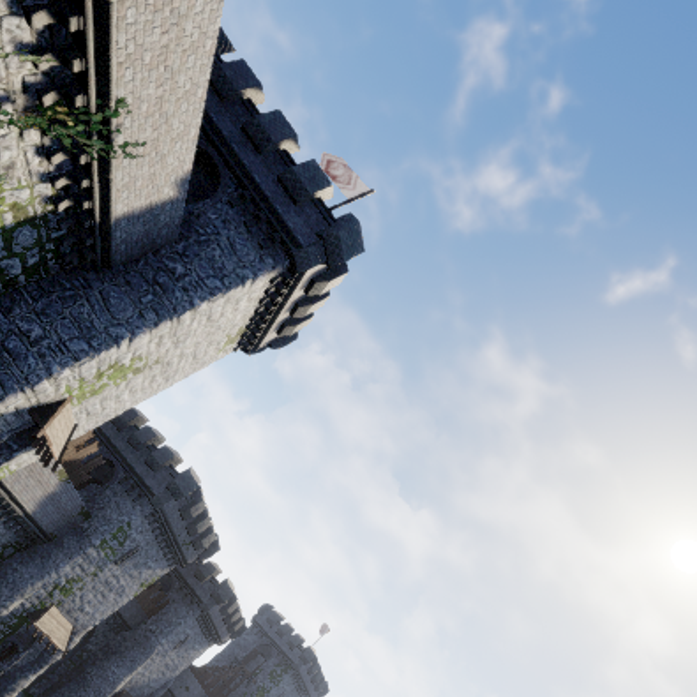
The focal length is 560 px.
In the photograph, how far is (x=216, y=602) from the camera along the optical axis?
181ft

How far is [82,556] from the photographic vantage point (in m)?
38.9

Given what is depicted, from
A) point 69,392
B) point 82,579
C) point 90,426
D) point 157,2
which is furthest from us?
point 82,579

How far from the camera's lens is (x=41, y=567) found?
37.5 meters

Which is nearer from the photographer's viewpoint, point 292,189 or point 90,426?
point 292,189

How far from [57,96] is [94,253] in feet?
22.4

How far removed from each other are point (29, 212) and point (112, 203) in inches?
79.2

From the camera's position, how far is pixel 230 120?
23625mm

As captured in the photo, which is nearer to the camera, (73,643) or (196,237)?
(196,237)

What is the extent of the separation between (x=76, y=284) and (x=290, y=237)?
7675 millimetres

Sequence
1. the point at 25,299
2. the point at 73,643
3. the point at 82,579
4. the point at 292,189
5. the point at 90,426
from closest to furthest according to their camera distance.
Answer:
the point at 25,299
the point at 292,189
the point at 90,426
the point at 82,579
the point at 73,643

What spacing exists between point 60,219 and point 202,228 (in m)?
5.73

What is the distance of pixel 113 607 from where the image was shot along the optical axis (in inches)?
1763

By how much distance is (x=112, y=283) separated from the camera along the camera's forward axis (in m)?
20.1

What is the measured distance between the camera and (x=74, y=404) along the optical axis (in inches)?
880

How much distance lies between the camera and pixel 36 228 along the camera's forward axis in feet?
55.1

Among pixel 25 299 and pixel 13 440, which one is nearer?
pixel 25 299

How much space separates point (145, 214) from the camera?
18.5 metres

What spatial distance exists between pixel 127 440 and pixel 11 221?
30.8 metres

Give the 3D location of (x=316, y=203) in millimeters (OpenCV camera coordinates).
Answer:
(-1157, -5876, 23612)

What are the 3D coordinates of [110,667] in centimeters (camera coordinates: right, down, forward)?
(-2069, 2828, 5112)

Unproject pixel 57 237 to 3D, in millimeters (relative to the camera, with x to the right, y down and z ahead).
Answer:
(-8446, -3231, 17768)

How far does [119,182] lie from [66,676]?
169 feet
